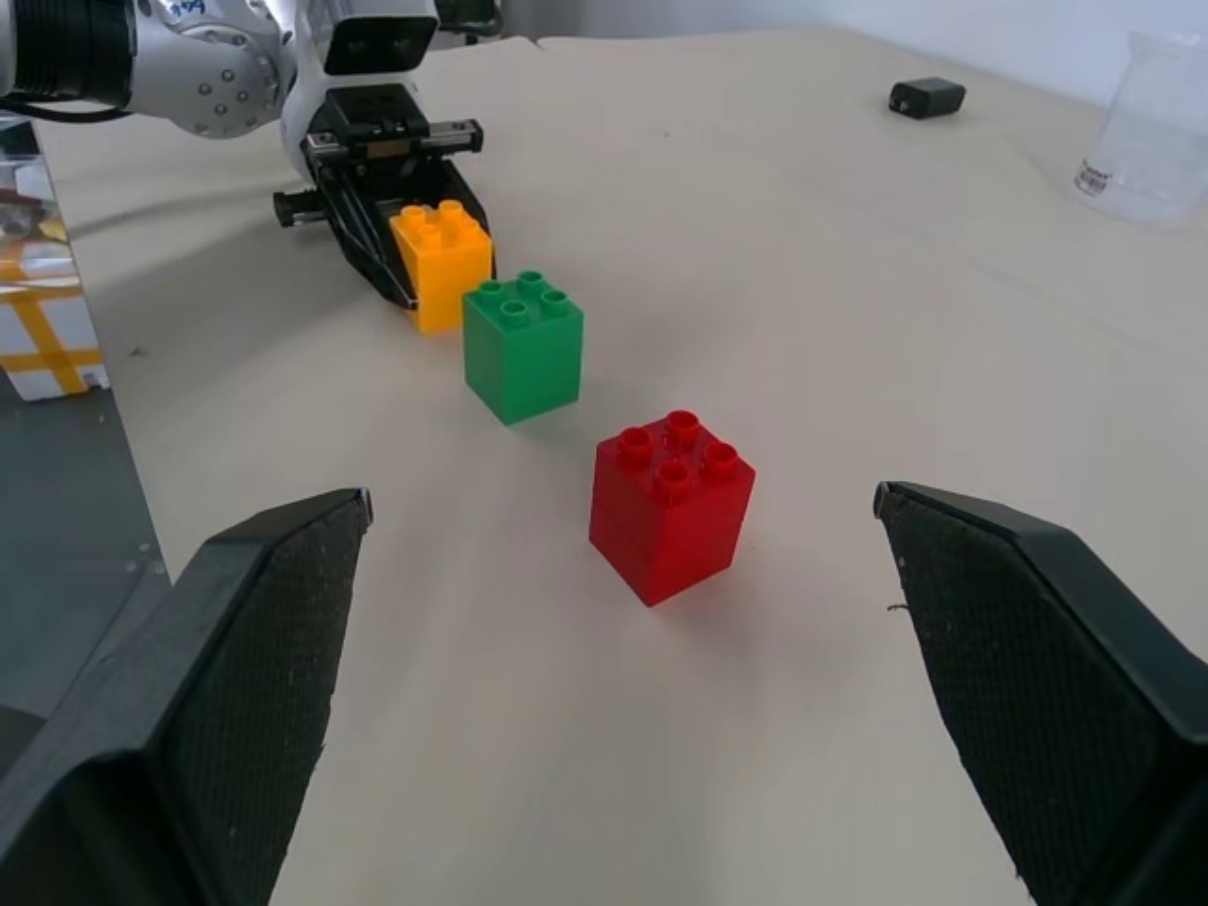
Moving the orange-yellow cube near (x=446, y=246) so it sits at the red cube near (x=672, y=486): farther from the camera, or closer to the camera?
Closer.
Is the 0.098 m opening of the gripper wide enough for the green brick near (x=521, y=325)? (Y/N)
Y.
From the red cube near (x=672, y=486), which vertical direction in the image leads to the green brick near (x=521, y=325)? Say up or down.
Up.
Taking the red cube near (x=672, y=486) as reference, does the orange-yellow cube near (x=446, y=246) lie to the right or left of it in the picture?
Left.
Ignoring horizontal offset, is the red cube near (x=672, y=486) down or up from the orange-yellow cube near (x=446, y=246) in the frame?
Down.
